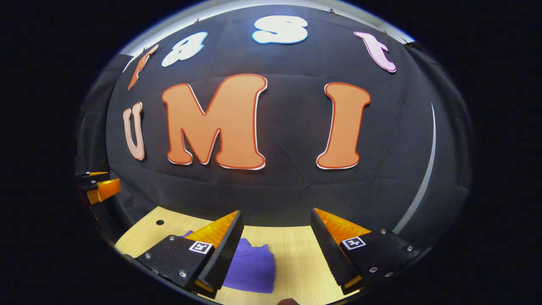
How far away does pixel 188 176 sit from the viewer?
16.57 inches

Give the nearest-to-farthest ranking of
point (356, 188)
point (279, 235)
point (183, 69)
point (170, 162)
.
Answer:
1. point (183, 69)
2. point (170, 162)
3. point (356, 188)
4. point (279, 235)

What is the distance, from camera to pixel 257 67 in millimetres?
295

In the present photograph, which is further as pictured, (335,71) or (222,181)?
(222,181)

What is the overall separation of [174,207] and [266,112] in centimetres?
67.2

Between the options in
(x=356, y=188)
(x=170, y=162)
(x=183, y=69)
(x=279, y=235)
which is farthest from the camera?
(x=279, y=235)

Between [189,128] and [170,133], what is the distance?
87 millimetres

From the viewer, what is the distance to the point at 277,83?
31.1cm

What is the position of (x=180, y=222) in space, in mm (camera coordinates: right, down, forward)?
(-472, 385, 498)

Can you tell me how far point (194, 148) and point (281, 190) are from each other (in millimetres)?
323

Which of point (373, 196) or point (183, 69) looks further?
point (373, 196)

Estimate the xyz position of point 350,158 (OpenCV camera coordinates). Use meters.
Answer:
(0.259, 0.006, 0.394)

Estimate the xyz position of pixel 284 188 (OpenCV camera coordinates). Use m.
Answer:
(0.041, 0.120, 0.438)

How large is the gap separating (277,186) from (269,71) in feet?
1.293

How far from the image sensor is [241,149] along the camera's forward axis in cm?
37.4

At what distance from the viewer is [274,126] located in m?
0.354

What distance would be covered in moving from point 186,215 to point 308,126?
0.736 m

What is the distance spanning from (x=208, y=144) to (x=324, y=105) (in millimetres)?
354

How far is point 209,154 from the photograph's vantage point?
0.379 metres

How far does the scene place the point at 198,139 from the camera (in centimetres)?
35.9

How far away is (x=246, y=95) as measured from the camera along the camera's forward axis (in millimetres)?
320

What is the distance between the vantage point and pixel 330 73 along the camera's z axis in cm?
29.6

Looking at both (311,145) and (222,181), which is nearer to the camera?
(311,145)
